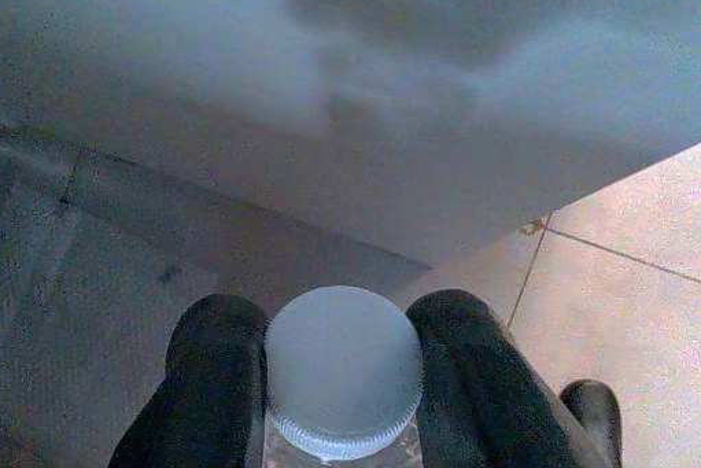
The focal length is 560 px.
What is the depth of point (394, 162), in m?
0.282
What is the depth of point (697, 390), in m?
0.636
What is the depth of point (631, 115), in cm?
15.6
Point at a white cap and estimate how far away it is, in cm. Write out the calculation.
Pixel: (343, 350)
Opposite edges: (338, 287), (351, 458)
Apparent size = sqrt((351 - 338)^2 + (458 - 287)^2) = 171 px
Physical size ≈ 2.8 cm
Depth = focal length * physical size / apparent size = 560 * 2.8 / 171 = 9.2 cm
